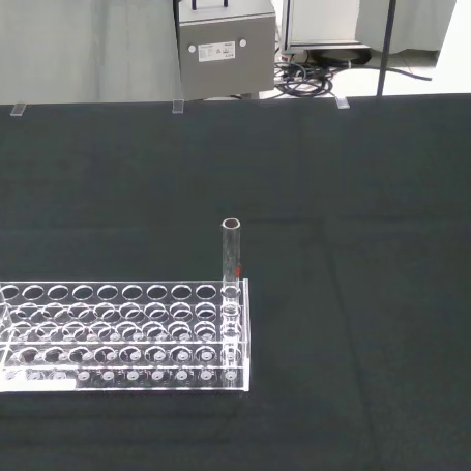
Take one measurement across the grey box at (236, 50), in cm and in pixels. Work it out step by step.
Actual size ~ 27.0 cm
Opposite edges: (179, 50), (273, 50)
Apparent size = 273 - 179 = 94 px
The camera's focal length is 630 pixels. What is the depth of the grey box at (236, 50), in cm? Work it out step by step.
Distance from the camera = focal length * actual size / apparent size = 630 * 27.0 / 94 = 181.0 cm
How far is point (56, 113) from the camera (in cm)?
102.3
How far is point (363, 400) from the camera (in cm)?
59.9
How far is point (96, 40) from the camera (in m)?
1.629
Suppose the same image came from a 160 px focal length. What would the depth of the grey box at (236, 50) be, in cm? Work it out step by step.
Distance from the camera = focal length * actual size / apparent size = 160 * 27.0 / 94 = 46.0 cm
